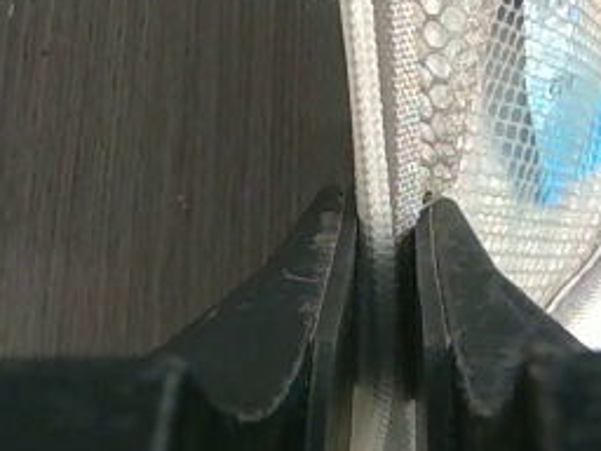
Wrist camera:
Q: How far away does the spot at (574, 3) sit from the point where this was shot? Round it. Use a full sentence.
A: In this image, the depth of the spot at (574, 3) is roughly 21 cm.
Q: How far back from the lens is the spot at (318, 179)? Round it. Use a full sentence.
A: Relative to the camera, the spot at (318, 179) sits at a depth of 32 cm.
Q: Length of the straight line joining the spot at (529, 81) and the spot at (24, 3)? Round it. Use a full sentence.
A: The Euclidean distance from the spot at (529, 81) to the spot at (24, 3) measures 16 cm.
Q: what is distance of the spot at (24, 3) to the camera
Round it. Use a full sentence.
A: Seen from the camera, the spot at (24, 3) lies at a depth of 27 cm.
Q: how far past the spot at (426, 76) is the spot at (529, 81), depth-wise
Round it. Use a full sentence.
A: The additional distance from the camera to the spot at (529, 81), beyond the spot at (426, 76), is 6 cm.
Q: Estimate the distance that separates the spot at (318, 179) and the spot at (233, 196). Round it. Use a full sentence.
A: The distance from the spot at (318, 179) to the spot at (233, 196) is 3 cm.
